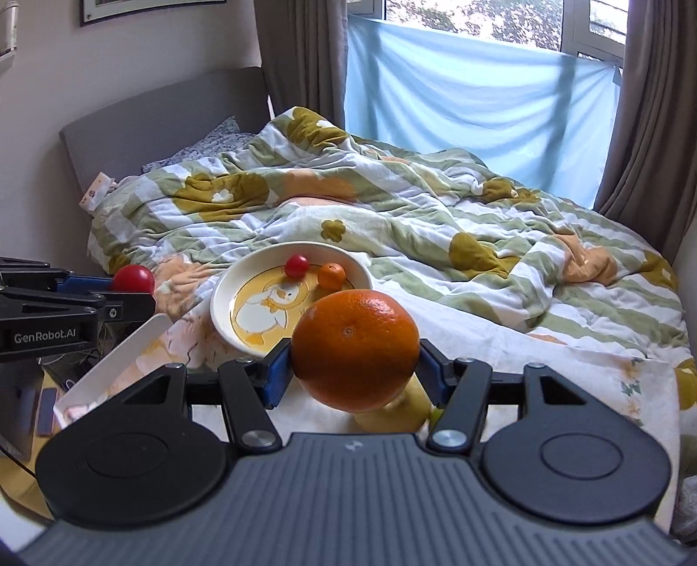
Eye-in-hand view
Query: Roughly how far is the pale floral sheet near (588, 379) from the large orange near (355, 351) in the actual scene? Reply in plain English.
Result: Between the pale floral sheet near (588, 379) and the large orange near (355, 351), the distance is 347mm.
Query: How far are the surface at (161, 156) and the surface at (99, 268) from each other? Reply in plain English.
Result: The vector from the surface at (161, 156) to the surface at (99, 268) has a length of 509mm.
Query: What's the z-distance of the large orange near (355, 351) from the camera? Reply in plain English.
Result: From where the picture was taken, the large orange near (355, 351) is about 110mm away.
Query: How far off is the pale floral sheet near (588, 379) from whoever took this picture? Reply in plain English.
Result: From the lens, the pale floral sheet near (588, 379) is about 291mm away.
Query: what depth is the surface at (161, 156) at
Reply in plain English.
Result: Measured from the camera, the surface at (161, 156) is 1089mm away.
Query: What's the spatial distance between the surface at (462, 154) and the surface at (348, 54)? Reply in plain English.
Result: The Euclidean distance from the surface at (462, 154) to the surface at (348, 54) measures 758mm.
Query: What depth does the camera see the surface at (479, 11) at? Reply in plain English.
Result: The surface at (479, 11) appears at a camera distance of 975mm.
